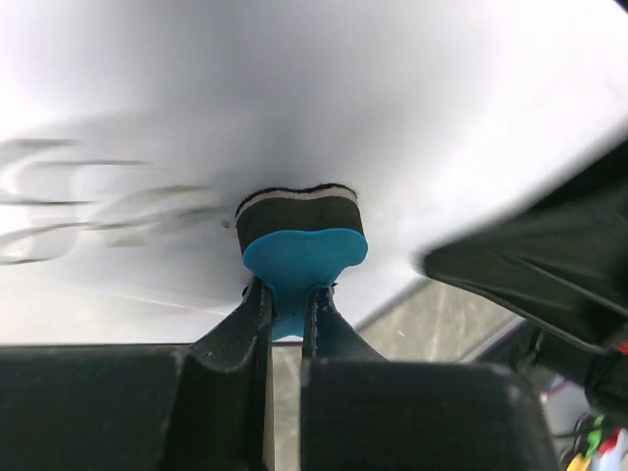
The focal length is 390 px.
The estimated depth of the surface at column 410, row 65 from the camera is 9.3 cm.
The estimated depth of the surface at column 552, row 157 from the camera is 13.2 cm.
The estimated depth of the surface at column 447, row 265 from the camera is 16.6 cm.
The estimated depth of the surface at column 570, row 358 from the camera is 38.5 cm.
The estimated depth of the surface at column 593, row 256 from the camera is 14.3 cm.
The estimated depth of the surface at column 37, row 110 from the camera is 9.3 cm.
